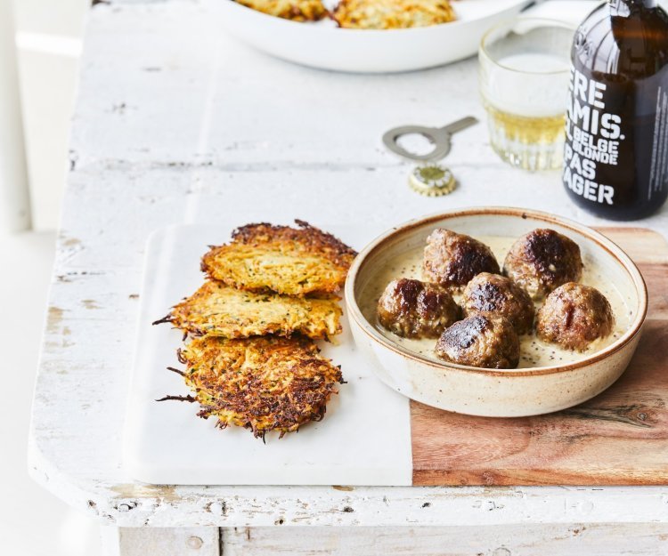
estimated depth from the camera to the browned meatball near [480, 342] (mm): 831
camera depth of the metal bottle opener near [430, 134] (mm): 1139
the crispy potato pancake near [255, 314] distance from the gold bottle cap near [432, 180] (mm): 228
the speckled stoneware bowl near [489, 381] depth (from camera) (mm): 822
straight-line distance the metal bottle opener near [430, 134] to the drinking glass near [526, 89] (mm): 94
